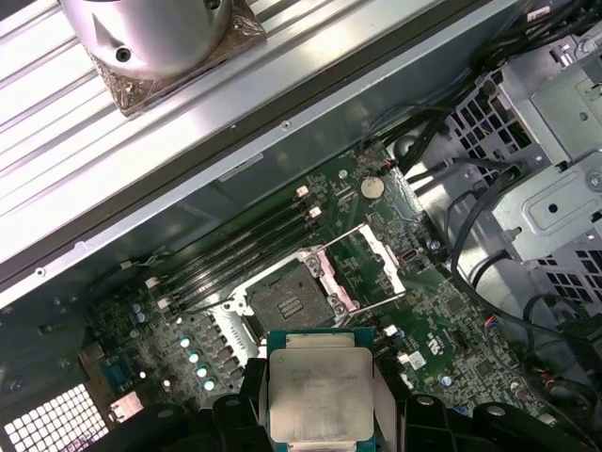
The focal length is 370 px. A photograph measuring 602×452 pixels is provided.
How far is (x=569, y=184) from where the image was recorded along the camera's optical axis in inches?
9.55

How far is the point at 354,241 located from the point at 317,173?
0.221 ft

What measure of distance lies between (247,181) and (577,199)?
21.8cm

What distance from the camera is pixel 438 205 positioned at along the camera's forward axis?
338 millimetres

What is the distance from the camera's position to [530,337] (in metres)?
0.311

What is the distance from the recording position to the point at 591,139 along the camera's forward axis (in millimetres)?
245

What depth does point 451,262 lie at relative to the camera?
0.985 ft

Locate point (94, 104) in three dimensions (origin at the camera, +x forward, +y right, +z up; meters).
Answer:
(0.363, -0.201, 0.124)

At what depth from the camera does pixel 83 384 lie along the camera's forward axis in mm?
283

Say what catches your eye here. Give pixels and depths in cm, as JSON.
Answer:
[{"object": "cpu cover", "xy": [362, 268], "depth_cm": 32.2}]

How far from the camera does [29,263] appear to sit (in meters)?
0.178

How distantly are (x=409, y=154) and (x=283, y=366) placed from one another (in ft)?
0.807

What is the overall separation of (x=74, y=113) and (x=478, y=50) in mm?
363

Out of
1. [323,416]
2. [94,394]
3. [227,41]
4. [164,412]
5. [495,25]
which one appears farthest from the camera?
[227,41]

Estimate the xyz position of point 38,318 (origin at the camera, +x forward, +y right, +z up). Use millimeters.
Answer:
(237, -168, -57)

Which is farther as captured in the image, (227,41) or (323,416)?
(227,41)

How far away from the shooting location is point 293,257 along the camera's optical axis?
0.322 metres

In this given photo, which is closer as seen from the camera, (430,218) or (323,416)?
(323,416)
